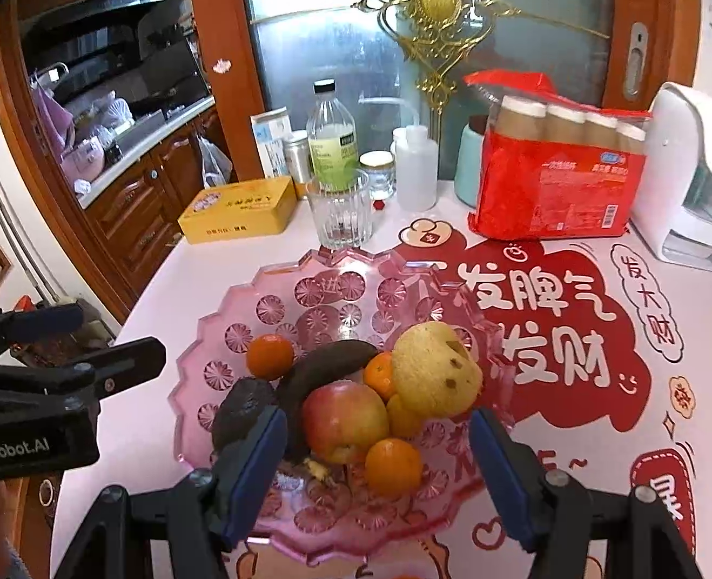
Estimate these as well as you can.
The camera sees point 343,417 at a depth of 22.2 cm.
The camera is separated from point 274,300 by 32.8 cm.
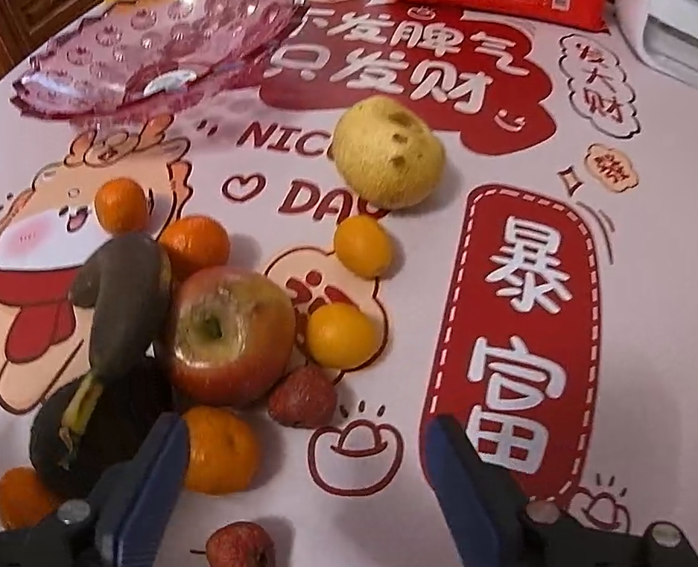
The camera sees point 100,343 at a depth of 15.8 cm.
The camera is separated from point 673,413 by 21.0 cm.
